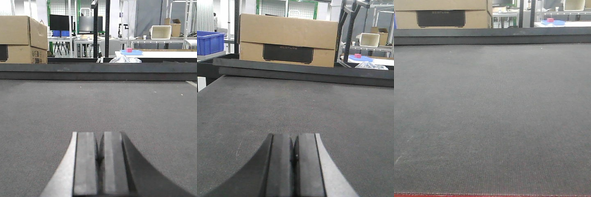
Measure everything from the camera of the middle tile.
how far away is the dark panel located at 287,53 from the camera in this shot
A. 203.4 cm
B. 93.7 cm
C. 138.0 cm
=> B. 93.7 cm
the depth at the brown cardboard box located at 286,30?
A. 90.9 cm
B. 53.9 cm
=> A. 90.9 cm
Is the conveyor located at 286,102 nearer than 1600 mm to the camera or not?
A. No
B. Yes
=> B. Yes
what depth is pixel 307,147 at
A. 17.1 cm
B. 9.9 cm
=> B. 9.9 cm
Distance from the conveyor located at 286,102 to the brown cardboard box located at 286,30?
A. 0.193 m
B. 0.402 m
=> B. 0.402 m
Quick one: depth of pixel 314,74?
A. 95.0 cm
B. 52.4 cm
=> A. 95.0 cm
